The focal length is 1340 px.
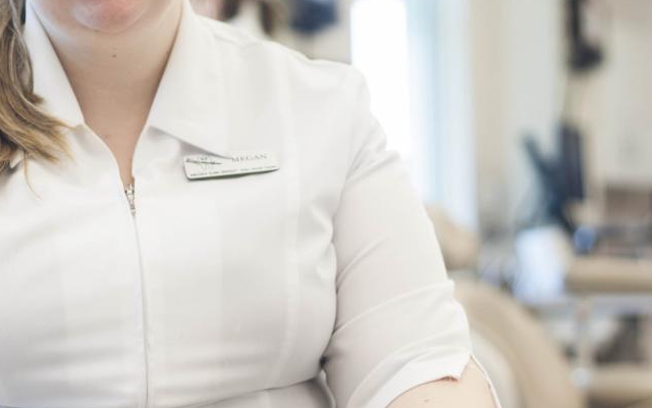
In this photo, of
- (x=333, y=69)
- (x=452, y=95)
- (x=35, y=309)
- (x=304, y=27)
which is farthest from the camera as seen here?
(x=452, y=95)

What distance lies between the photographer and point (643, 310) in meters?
4.70

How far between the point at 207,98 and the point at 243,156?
0.24 feet

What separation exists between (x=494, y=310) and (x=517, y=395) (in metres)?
0.26

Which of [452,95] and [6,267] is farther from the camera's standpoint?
[452,95]

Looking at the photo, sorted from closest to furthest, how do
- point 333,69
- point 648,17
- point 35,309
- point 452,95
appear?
point 35,309
point 333,69
point 452,95
point 648,17

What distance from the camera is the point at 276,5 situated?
470cm

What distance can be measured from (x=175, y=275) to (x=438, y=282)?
0.26 metres

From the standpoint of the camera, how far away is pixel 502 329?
10.1ft

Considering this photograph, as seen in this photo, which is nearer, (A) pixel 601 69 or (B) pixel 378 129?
(B) pixel 378 129

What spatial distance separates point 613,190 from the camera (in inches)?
298

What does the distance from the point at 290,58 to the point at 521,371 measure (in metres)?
1.82

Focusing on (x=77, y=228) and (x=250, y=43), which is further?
(x=250, y=43)

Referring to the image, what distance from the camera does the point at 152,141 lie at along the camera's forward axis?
1.24 meters

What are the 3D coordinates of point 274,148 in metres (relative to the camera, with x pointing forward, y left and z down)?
(1.26, 0.05, -0.05)

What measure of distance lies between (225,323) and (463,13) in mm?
5373

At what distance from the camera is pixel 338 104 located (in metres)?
1.31

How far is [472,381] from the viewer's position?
1.19 metres

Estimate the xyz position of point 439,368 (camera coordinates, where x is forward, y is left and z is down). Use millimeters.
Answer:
(1173, -98, 142)

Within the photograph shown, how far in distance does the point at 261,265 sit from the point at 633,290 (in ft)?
9.93

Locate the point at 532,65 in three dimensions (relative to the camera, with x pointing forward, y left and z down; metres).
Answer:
(6.72, -1.03, -0.69)

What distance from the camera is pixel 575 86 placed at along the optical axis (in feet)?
22.9

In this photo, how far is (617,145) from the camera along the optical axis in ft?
25.0
